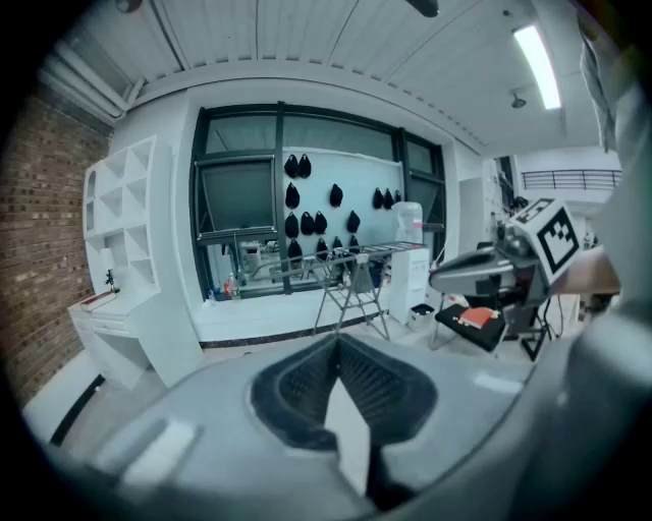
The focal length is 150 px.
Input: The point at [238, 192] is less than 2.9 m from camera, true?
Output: yep
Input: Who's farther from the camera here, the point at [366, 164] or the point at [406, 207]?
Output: The point at [366, 164] is further away.
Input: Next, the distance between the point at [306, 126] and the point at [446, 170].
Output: About 2.40 m.
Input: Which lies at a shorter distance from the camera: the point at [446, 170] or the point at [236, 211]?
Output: The point at [236, 211] is closer to the camera.
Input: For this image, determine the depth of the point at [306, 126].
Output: It's roughly 1.53 m from the lens.
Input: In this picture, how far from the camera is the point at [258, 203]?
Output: 1.51 m.
